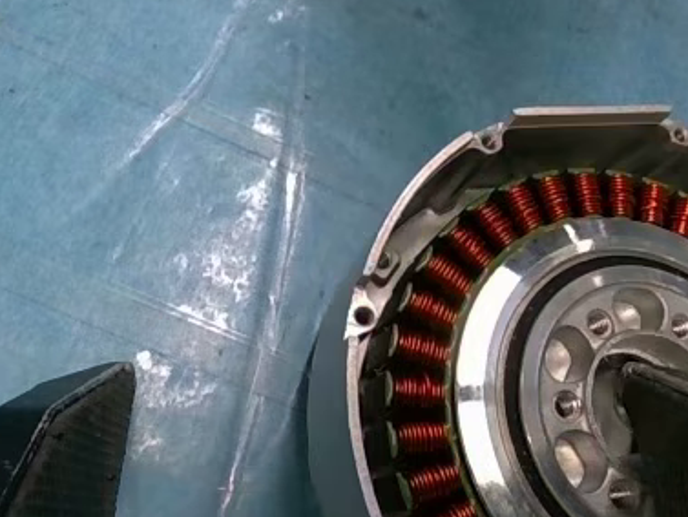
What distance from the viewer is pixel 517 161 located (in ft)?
0.386

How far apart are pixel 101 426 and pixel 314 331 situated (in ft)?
0.149

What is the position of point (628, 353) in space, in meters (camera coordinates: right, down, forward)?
(0.042, 0.014, 0.108)

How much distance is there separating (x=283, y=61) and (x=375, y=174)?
0.094ft

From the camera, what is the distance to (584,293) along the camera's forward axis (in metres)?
0.109

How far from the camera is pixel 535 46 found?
16.2 cm

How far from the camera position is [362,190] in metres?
0.135

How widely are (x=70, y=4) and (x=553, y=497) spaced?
0.117 m

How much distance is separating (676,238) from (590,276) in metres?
0.017

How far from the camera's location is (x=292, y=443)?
113mm

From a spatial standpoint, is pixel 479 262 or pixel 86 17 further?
pixel 86 17

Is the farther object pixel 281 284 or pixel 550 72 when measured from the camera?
pixel 550 72

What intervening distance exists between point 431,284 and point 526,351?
0.054ft

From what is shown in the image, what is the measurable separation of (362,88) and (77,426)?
9.1cm

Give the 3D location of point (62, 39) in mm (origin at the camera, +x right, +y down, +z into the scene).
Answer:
(-51, -39, 131)

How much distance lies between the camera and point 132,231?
120 millimetres

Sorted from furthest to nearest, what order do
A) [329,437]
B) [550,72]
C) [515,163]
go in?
[550,72] > [515,163] > [329,437]

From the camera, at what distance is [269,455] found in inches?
4.37

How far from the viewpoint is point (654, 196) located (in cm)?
11.8

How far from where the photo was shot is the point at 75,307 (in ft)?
0.367

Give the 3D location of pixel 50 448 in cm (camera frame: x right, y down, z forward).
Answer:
(-2.9, 1.9, 6.8)

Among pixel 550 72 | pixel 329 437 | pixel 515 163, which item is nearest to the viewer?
pixel 329 437

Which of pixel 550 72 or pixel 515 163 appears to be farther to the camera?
pixel 550 72
